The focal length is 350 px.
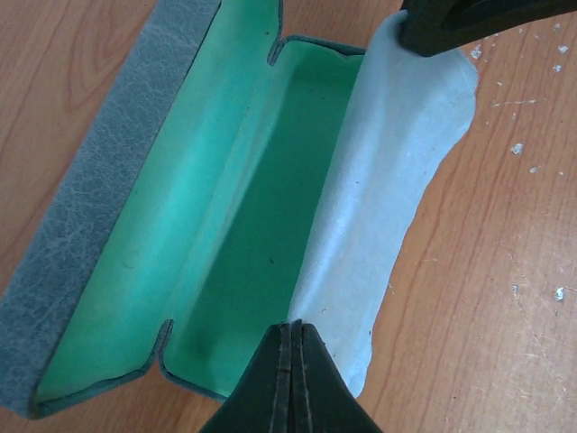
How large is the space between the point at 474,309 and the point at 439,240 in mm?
32

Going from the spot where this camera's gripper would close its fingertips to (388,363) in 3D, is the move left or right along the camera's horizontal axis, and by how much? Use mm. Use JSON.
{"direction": "right", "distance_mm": 41}

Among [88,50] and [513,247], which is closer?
[513,247]

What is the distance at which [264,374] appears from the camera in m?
0.066

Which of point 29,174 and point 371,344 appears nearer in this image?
point 371,344

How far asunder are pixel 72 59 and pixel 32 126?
0.142 ft

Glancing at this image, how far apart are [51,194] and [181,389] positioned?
0.364ft

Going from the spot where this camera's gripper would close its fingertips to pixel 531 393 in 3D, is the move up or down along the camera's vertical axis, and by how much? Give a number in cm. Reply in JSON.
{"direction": "down", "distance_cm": 3.5}

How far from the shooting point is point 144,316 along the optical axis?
124 millimetres

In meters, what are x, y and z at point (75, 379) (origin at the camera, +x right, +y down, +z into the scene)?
(-0.053, 0.040, 0.087)

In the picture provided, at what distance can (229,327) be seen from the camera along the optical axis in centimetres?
14.8

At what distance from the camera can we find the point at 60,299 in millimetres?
73

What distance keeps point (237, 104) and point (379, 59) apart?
60mm

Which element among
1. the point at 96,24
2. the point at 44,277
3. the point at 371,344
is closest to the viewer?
the point at 44,277

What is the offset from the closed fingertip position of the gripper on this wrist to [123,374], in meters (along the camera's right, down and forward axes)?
(-0.053, 0.015, 0.017)

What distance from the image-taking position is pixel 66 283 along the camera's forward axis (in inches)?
2.90

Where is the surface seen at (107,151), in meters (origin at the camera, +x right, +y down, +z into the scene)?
(-0.041, -0.015, 0.082)

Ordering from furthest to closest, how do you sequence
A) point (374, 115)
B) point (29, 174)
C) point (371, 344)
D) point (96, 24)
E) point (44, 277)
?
point (96, 24) → point (29, 174) → point (371, 344) → point (374, 115) → point (44, 277)

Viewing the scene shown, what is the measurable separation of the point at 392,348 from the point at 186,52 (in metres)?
0.131

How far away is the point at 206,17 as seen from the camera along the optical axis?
93mm

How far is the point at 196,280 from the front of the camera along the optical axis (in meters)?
0.149

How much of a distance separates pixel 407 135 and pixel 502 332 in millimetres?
91

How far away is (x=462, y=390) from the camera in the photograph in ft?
0.459

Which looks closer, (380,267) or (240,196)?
(380,267)

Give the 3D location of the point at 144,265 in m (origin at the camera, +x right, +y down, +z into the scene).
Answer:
(-0.049, 0.017, 0.122)

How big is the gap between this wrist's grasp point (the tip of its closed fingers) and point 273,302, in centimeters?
5.5

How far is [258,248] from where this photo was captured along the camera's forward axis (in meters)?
0.156
